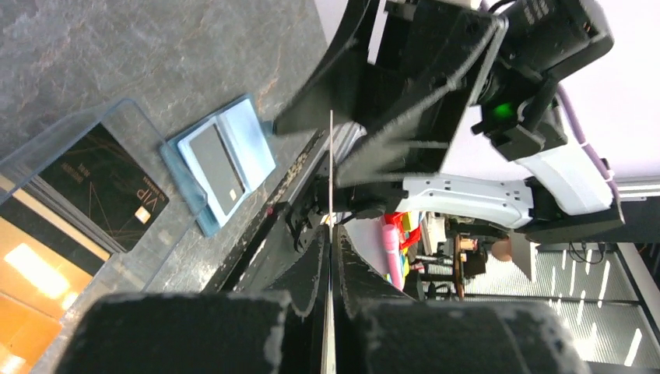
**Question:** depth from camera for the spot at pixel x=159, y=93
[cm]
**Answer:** roughly 30.5 centimetres

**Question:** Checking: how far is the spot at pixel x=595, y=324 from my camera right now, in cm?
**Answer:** roughly 387.6 centimetres

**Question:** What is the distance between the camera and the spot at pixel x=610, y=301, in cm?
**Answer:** roughly 385.4 centimetres

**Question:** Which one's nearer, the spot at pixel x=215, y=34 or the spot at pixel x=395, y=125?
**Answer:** the spot at pixel x=395, y=125

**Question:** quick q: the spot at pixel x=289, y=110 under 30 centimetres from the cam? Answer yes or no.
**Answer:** yes

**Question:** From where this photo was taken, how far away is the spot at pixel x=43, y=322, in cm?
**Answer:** roughly 19.9 centimetres

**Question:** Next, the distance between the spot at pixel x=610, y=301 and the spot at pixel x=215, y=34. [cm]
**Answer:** roughly 502.2 centimetres

